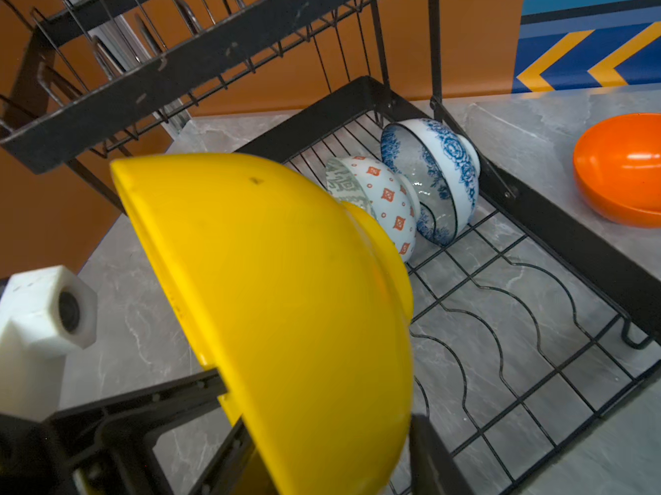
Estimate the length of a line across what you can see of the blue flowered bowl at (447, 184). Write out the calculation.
Physical size ≈ 9.4 cm
Edges: (411, 119), (464, 226)
Size in the image = √((464 − 411)² + (226 − 119)²) = 119 px
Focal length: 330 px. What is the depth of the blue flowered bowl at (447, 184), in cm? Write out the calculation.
Depth = focal length × physical size / size in the image = 330 × 9.4 / 119 = 26.1 cm
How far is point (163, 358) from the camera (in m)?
0.364
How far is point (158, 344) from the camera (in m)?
0.376
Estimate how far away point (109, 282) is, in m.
0.453
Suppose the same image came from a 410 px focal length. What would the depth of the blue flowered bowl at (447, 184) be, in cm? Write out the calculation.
Depth = focal length × physical size / size in the image = 410 × 9.4 / 119 = 32.4 cm
